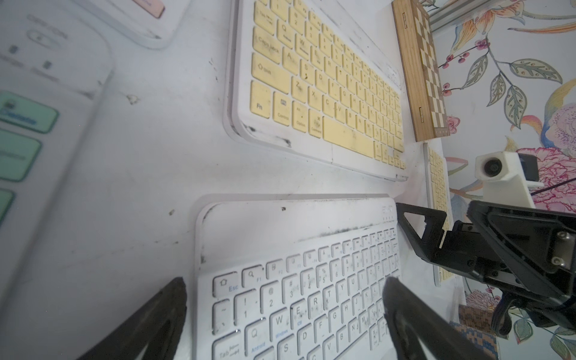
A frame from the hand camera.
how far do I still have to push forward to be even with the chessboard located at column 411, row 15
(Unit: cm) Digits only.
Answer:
35.9
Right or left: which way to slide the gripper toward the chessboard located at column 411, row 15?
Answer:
right
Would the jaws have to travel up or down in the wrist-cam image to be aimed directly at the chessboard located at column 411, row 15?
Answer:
up
